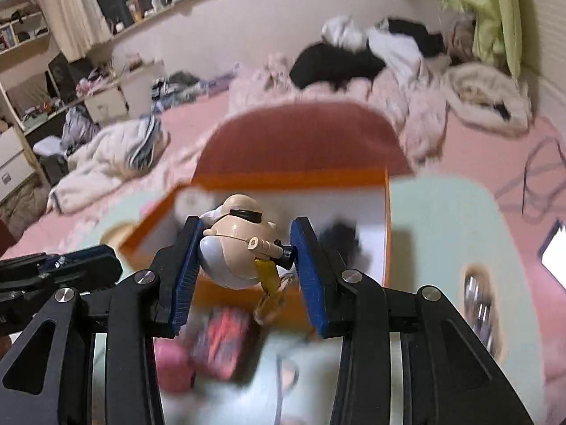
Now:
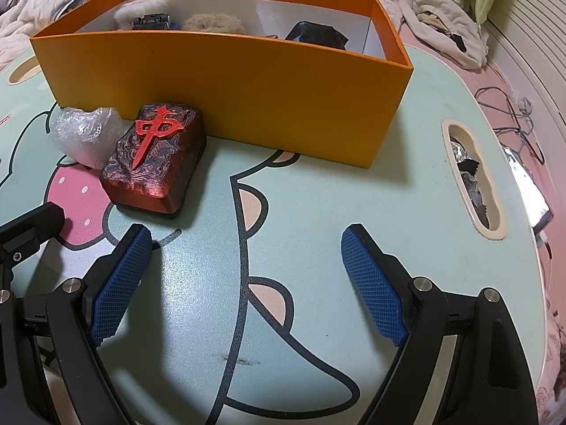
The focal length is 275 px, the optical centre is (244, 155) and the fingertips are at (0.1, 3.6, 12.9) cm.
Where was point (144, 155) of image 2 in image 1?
[216, 352]
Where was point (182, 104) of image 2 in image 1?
[239, 308]
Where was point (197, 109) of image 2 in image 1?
[250, 312]
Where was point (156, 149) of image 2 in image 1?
[223, 348]
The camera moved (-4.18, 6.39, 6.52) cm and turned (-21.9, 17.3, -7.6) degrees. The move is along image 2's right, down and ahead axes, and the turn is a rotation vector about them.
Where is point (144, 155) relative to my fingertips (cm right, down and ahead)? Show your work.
Same point in image 1: (216, 352)
Lens distortion: too large to triangulate
Estimated depth ≈ 11.9 cm
Right of the camera ≈ -4.5 cm
Down from the camera ≈ 0.0 cm
Offset = (right, down, depth) − fingertips = (-4.5, 0.0, 11.9) − (0.1, 3.6, 12.9) = (-4.6, -3.6, -1.0) cm
Between the fingers? no
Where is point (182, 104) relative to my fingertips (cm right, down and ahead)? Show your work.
Same point in image 1: (239, 308)
Lens distortion: too large to triangulate
Estimated depth ≈ 14.3 cm
Right of the camera = (x − centre x) × depth / focal length = (182 − 244) × 14.3 / 275 = -3.2 cm
Down from the camera = (y − centre y) × depth / focal length = (104 − 155) × 14.3 / 275 = -2.7 cm
Offset = (right, down, depth) − fingertips = (-3.2, -2.7, 14.3) − (0.1, 3.6, 12.9) = (-3.3, -6.3, 1.4) cm
Between the fingers? no
